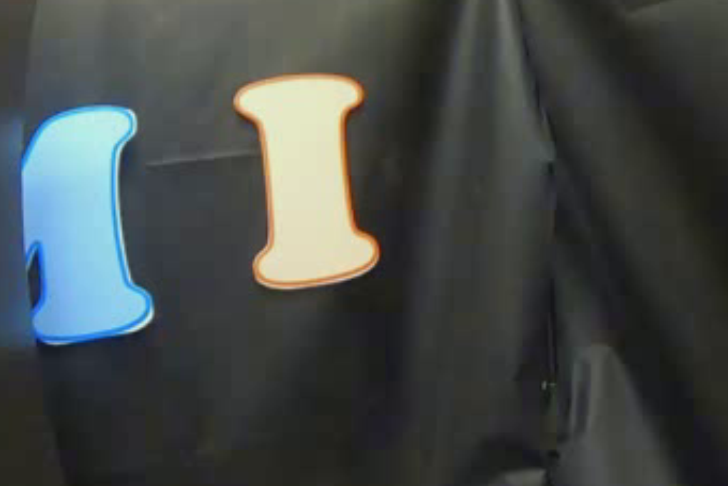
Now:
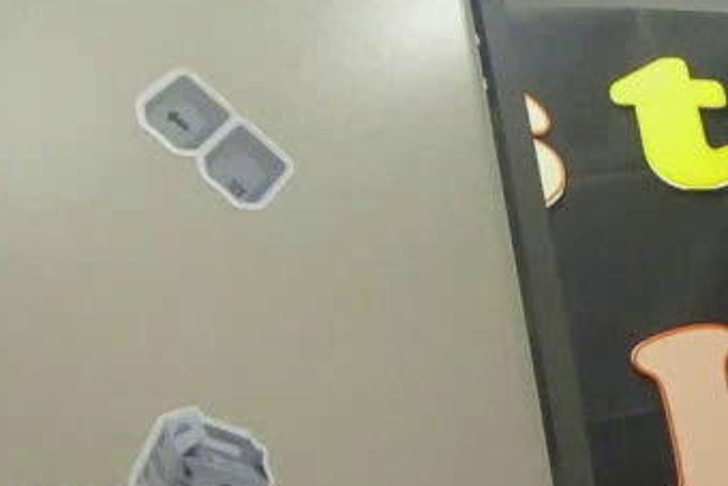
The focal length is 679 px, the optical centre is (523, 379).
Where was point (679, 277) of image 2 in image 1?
[310, 30]
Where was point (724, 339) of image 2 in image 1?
[346, 92]
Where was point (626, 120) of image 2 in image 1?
out of view
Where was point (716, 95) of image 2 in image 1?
out of view
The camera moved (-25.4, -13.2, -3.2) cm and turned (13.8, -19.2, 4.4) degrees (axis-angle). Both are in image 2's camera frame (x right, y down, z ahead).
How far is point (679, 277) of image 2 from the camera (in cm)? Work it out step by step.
Match in image 1: (310, 30)
Lens distortion: too large to triangulate
Estimated depth ≈ 94.9 cm
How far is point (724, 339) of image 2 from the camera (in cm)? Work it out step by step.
Match in image 1: (346, 92)
Lens distortion: too large to triangulate
Estimated depth ≈ 95.2 cm
